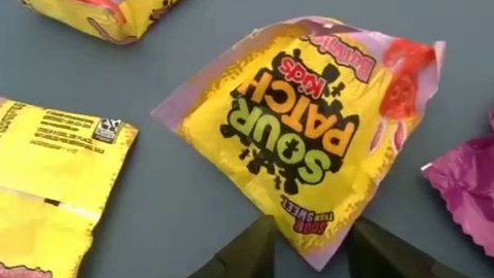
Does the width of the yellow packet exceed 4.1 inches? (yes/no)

No.

